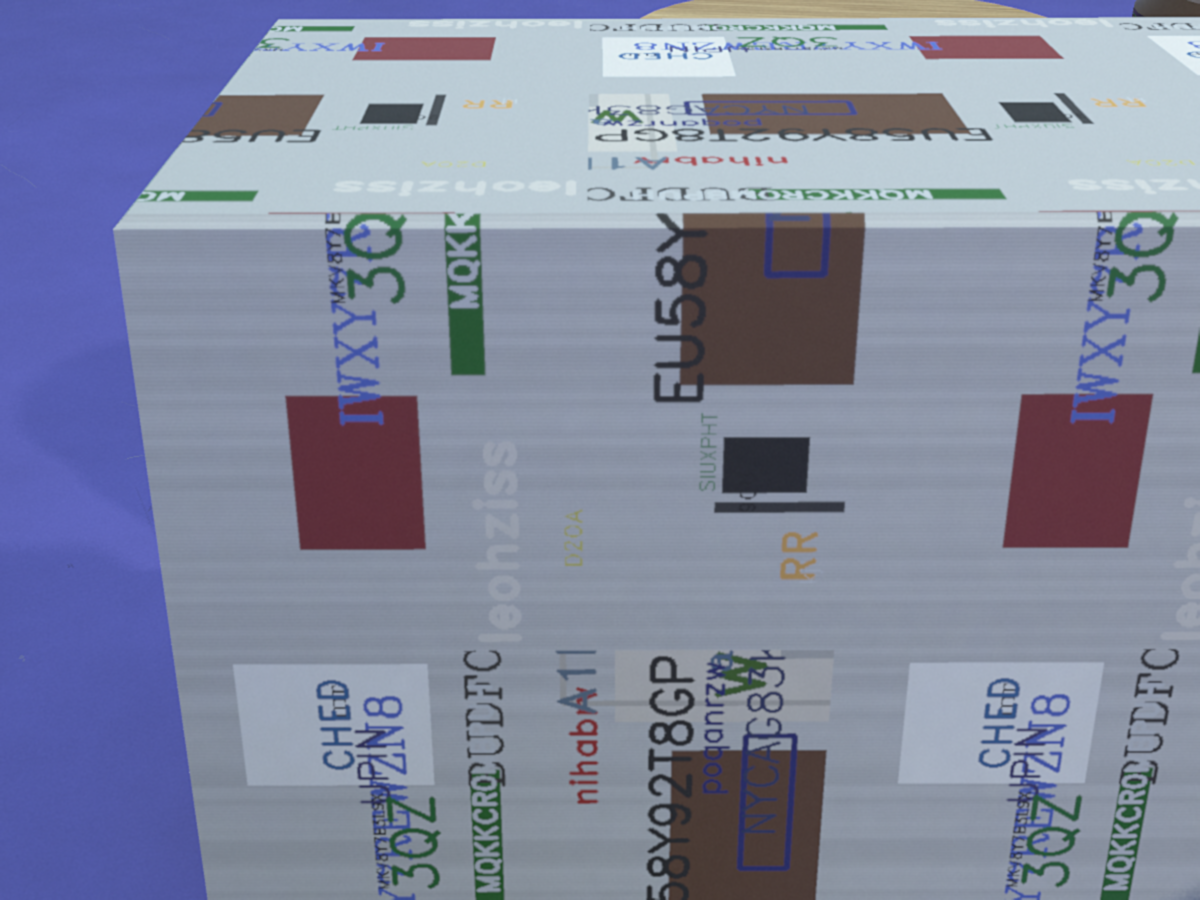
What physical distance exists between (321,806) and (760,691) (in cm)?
3.7

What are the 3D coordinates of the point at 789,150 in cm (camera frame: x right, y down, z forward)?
(1.4, -2.3, 12.6)

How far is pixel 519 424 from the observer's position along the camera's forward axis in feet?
0.391

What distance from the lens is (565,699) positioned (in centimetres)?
13.0

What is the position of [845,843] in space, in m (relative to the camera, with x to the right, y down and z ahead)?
(0.020, 0.033, 0.137)

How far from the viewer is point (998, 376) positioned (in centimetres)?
11.8

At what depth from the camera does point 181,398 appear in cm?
11.8

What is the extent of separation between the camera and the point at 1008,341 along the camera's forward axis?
11.6 centimetres

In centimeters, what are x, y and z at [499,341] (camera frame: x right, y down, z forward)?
(-0.7, -0.8, 11.6)

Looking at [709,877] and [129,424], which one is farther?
[129,424]

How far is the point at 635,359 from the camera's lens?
0.384 feet

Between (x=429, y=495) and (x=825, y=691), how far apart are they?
35mm

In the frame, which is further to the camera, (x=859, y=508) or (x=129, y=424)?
(x=129, y=424)

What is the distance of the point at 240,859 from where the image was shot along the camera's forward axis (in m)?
0.137

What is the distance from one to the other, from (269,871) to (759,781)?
42 millimetres

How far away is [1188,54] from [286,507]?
9.3 cm

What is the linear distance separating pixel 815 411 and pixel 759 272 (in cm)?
1.2

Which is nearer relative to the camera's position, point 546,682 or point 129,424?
point 546,682

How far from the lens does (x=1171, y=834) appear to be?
0.136 meters

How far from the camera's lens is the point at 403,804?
0.135m
